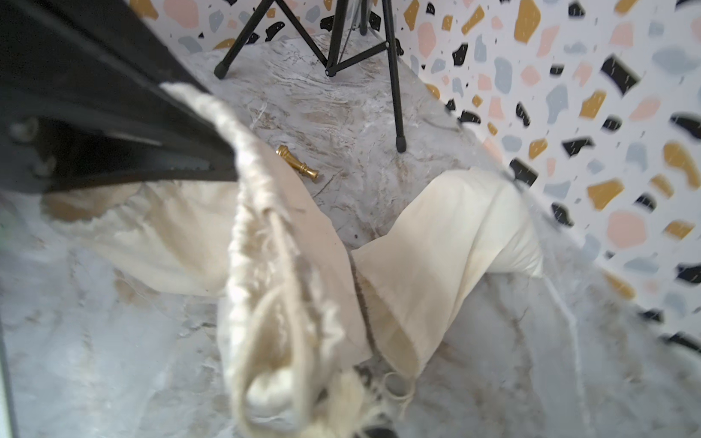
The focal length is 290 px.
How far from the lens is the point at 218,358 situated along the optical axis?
30.3 cm

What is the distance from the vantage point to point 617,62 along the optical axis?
40.3cm

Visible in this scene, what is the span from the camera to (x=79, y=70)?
6.5 cm

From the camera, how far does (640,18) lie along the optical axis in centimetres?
37.2

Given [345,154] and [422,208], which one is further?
[345,154]

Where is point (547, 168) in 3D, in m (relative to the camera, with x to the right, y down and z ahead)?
(0.354, -0.085, 0.521)

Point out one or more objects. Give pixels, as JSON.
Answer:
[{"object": "looped cord", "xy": [281, 342]}]

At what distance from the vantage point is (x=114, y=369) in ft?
0.914

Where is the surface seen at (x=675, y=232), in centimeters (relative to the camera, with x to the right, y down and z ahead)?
(46.6, 1.9, 41.7)

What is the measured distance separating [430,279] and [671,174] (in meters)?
0.376

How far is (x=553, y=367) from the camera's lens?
0.381m

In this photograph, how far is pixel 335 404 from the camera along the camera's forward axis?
74 mm

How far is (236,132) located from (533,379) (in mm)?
441

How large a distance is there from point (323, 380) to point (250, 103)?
1.645 feet

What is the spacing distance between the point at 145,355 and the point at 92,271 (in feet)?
0.362

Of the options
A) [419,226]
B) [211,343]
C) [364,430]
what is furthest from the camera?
[419,226]

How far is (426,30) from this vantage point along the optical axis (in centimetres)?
61.2

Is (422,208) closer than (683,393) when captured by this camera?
Yes
